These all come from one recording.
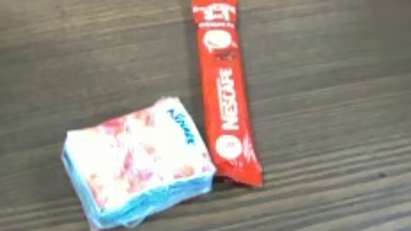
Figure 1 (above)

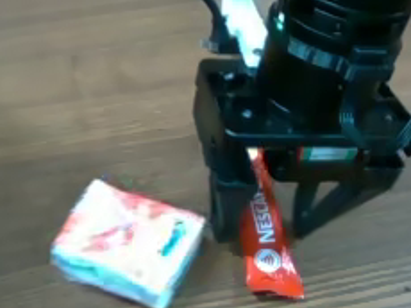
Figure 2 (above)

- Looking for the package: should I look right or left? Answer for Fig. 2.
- Left
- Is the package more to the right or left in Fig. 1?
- Left
